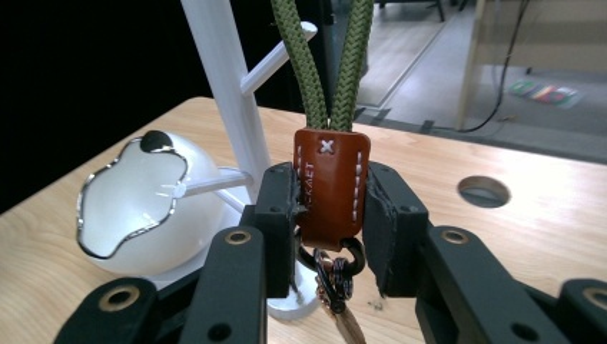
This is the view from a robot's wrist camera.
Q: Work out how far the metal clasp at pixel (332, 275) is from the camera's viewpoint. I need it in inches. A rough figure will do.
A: 4 inches
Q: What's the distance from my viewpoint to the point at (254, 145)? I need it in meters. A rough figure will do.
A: 0.17 meters
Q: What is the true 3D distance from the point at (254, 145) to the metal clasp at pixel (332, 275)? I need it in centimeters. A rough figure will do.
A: 10 centimeters
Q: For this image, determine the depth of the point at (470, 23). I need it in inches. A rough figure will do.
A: 103 inches
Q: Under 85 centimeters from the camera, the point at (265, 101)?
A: No
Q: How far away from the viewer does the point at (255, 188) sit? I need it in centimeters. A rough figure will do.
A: 19 centimeters
